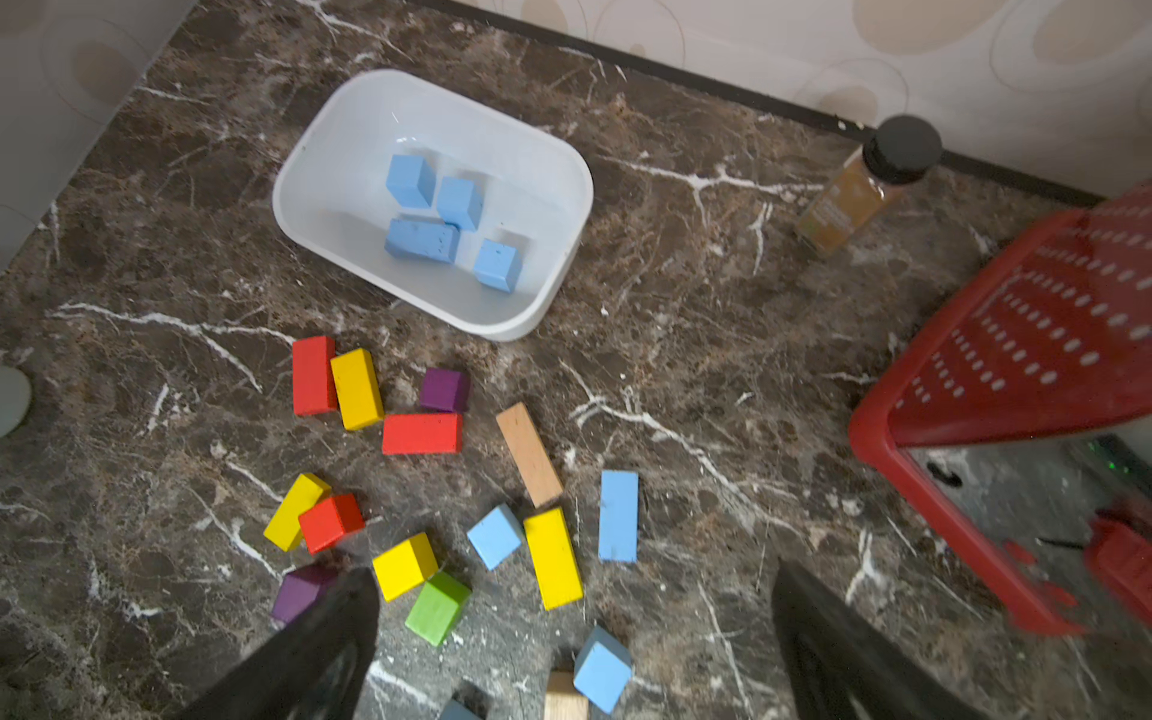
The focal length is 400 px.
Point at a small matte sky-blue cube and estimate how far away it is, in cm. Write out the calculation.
Position in the image: (498, 536)
Edges: (482, 519), (511, 553)
Size in the image = sqrt((511 - 482)^2 + (553 - 519)^2) = 45 px
Real size ≈ 3.1 cm
Depth = focal length * real size / size in the image = 400 * 3.1 / 45 = 27.6 cm
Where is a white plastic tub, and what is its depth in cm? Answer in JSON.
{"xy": [390, 113], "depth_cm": 38.9}
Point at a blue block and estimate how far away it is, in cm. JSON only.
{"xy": [605, 658], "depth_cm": 27.4}
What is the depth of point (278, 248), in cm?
38.9
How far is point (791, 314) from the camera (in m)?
0.353
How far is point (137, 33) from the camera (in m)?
0.479
